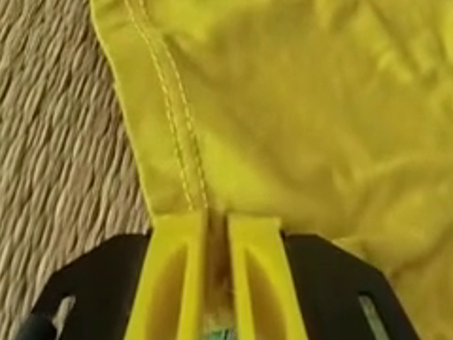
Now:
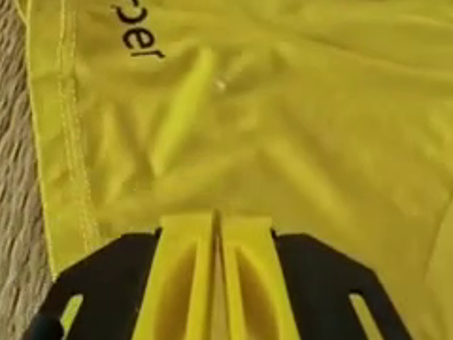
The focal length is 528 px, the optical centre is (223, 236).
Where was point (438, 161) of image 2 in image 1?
out of view
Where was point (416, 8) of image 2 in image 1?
out of view
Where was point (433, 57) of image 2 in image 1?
out of view
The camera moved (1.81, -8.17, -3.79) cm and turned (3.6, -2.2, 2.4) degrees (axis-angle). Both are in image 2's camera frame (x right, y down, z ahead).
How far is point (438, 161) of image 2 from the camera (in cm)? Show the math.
Match in image 1: out of view, so can't triangulate
Estimated depth ≈ 37.7 cm
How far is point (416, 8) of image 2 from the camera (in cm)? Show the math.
Match in image 1: out of view, so can't triangulate
Estimated depth ≈ 42.1 cm
